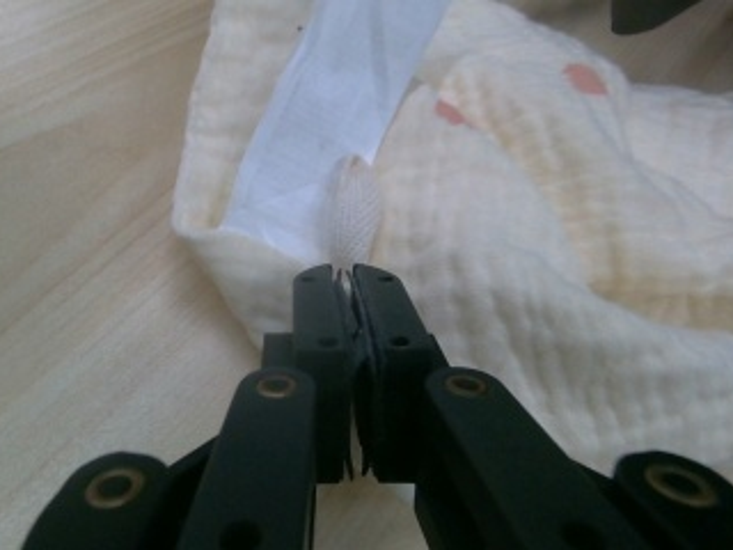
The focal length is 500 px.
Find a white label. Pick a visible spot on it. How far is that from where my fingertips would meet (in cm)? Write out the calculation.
Where the fingertips would meet: pixel (338, 308), depth ≈ 11.4 cm
White label: pixel (330, 108), depth ≈ 13.4 cm
Forward = object depth − fingertip depth = 13.4 − 11.4 = 2.0 cm
Right of the fingertips ≈ 0.0 cm
Down from the fingertips ≈ -5.2 cm
Distance = √(forward² + right² + down²) = √(2.0² + 0.0² + (-5.2)²) = 5.6 cm
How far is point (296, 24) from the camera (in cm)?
15.5
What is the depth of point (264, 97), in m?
0.142
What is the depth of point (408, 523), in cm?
11.2
